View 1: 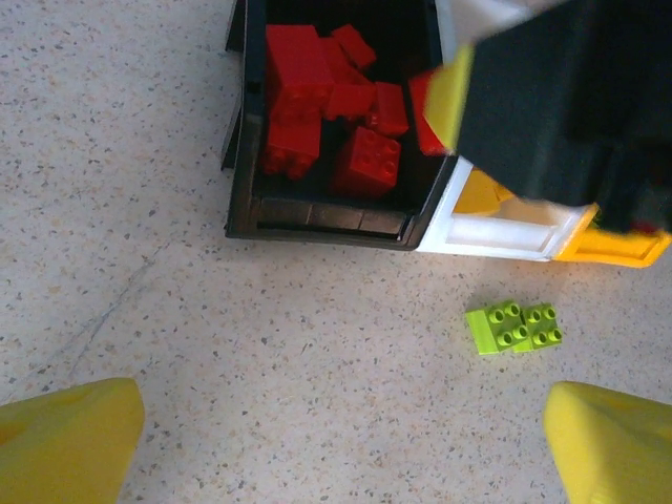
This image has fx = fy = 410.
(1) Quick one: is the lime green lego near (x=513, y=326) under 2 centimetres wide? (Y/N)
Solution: N
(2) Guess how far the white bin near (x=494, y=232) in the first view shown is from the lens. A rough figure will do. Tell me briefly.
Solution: Maybe 28 centimetres.
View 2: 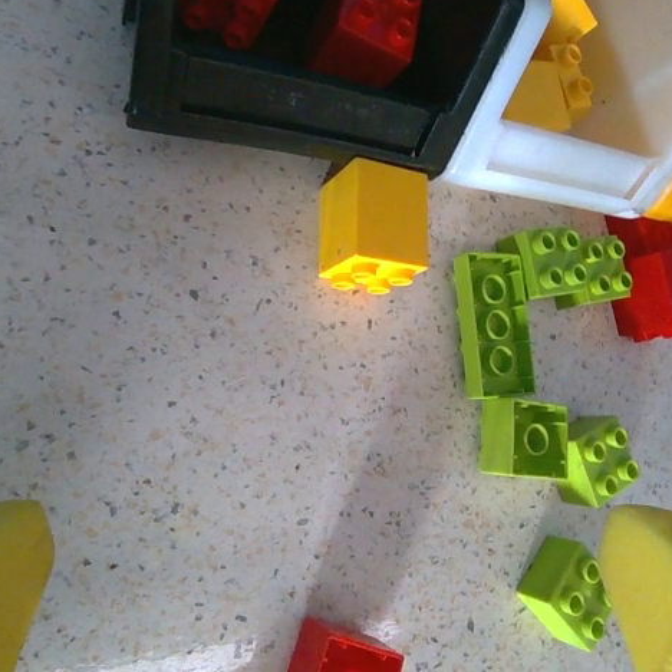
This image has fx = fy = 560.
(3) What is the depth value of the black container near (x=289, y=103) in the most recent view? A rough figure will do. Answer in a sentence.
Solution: The depth is 19 centimetres.
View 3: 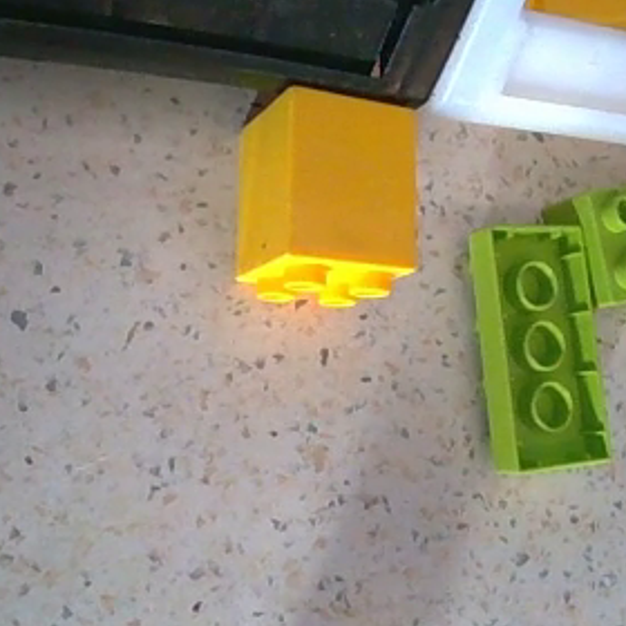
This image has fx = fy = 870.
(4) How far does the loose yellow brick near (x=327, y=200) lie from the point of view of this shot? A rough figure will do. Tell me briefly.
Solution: 19 centimetres from the camera.
